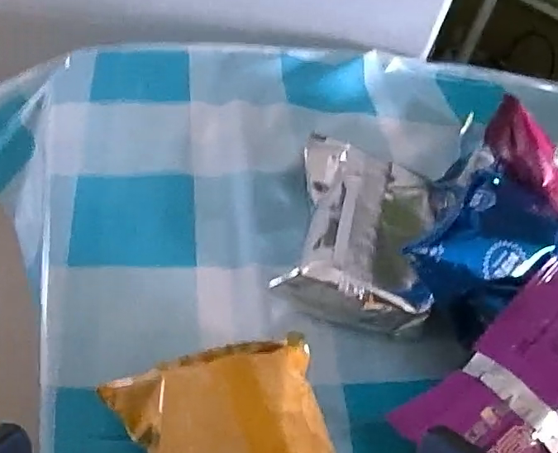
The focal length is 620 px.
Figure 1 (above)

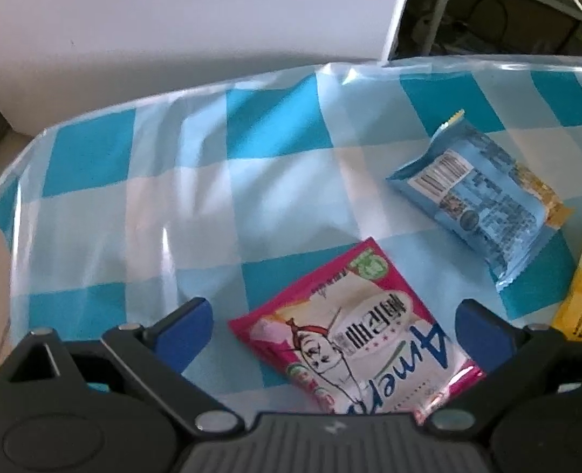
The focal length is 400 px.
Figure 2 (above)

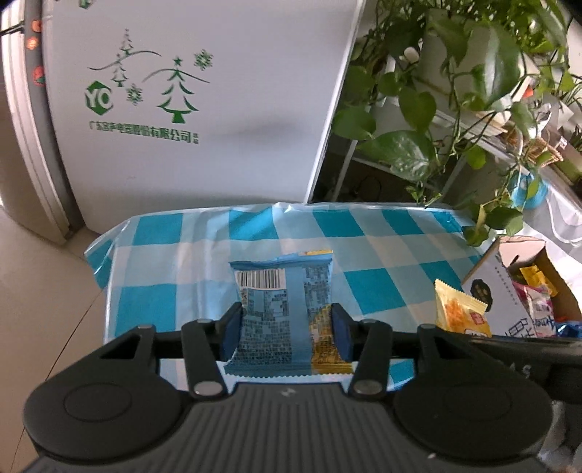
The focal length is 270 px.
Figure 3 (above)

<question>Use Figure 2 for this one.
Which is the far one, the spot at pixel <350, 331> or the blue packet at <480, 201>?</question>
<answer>the blue packet at <480, 201></answer>
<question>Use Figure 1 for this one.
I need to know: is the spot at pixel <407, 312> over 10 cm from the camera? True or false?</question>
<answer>true</answer>
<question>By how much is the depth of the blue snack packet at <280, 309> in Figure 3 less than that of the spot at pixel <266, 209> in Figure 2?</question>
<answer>4.5 cm</answer>
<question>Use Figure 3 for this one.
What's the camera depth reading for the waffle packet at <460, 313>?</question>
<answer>17.8 cm</answer>
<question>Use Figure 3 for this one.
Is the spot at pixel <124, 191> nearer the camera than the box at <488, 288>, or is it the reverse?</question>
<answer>the box at <488, 288></answer>
